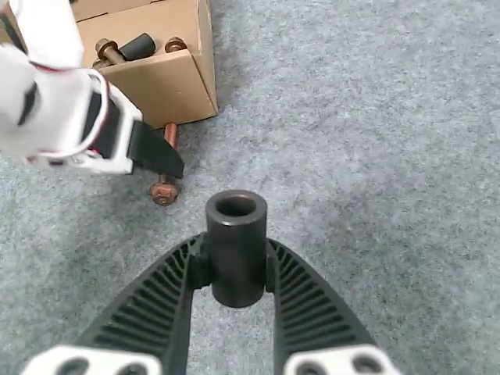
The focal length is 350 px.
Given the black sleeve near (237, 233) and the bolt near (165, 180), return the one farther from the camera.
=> The bolt.
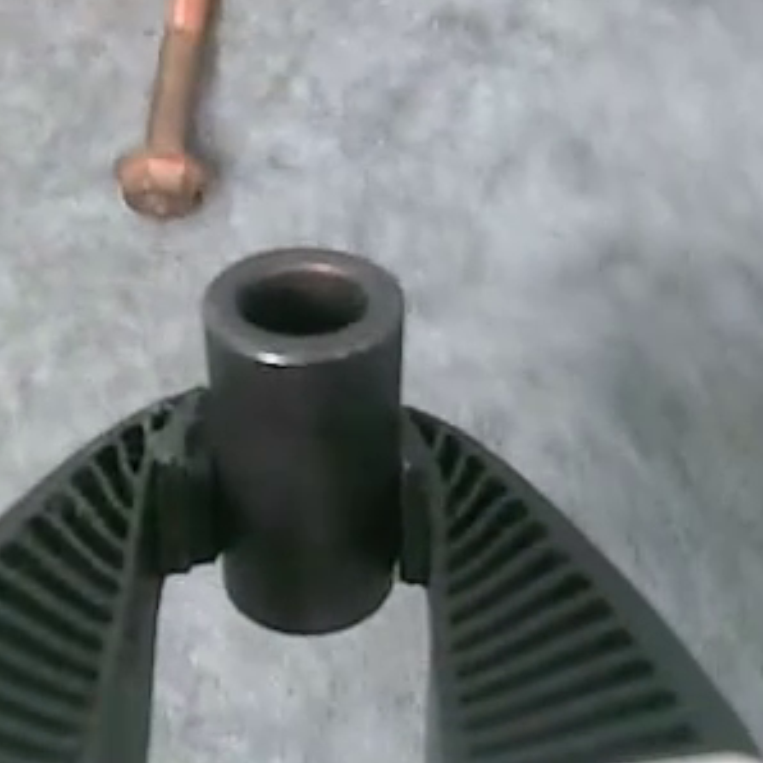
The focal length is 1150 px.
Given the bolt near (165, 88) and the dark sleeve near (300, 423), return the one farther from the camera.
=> The bolt.
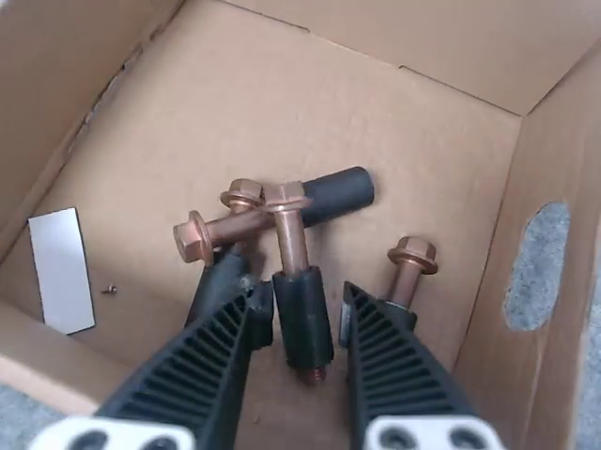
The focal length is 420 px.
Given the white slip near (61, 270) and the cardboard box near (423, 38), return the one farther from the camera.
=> The cardboard box.
